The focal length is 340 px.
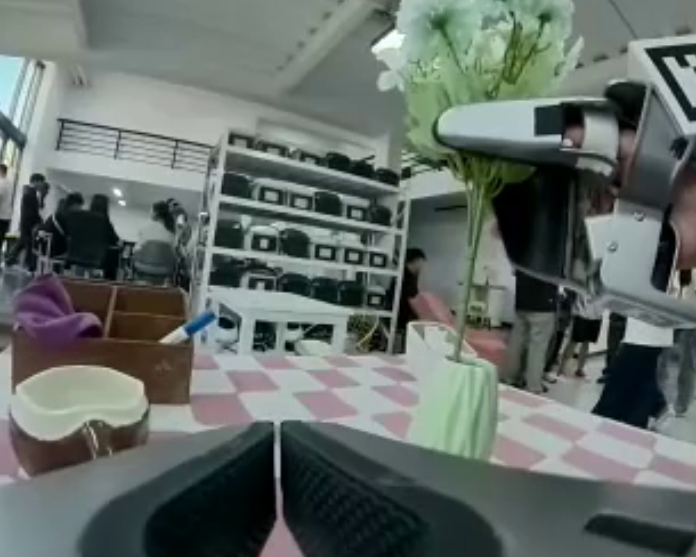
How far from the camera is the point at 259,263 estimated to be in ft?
9.733

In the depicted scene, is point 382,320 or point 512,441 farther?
point 382,320

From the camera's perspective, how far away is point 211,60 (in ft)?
9.006

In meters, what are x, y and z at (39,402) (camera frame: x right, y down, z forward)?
(-0.208, 0.093, 0.173)

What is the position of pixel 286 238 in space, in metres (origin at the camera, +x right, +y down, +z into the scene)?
(-0.534, -0.351, 2.971)

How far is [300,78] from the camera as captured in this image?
113.73 inches

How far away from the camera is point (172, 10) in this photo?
2.046m

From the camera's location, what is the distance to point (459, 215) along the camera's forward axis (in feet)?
19.659

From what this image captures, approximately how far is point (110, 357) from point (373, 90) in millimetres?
3758

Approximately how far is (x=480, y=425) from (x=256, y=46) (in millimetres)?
3392

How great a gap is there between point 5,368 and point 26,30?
141.98 inches

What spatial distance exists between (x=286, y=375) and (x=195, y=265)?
2.728 metres

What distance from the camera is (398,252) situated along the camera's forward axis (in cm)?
374.8

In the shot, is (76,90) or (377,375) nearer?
(377,375)

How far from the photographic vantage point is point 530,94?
211 mm

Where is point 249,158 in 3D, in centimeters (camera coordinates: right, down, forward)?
(-82.1, -103.9, 276.3)

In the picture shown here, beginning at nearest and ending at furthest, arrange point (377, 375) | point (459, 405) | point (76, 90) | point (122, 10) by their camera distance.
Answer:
point (459, 405) < point (377, 375) < point (122, 10) < point (76, 90)

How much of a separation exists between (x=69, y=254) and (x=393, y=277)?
3.410 metres

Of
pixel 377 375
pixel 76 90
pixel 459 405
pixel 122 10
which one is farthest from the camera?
pixel 76 90

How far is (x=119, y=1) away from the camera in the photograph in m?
1.819

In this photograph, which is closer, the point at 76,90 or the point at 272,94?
the point at 272,94

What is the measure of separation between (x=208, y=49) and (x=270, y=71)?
2.217ft

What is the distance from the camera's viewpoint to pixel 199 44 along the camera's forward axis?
254.1cm
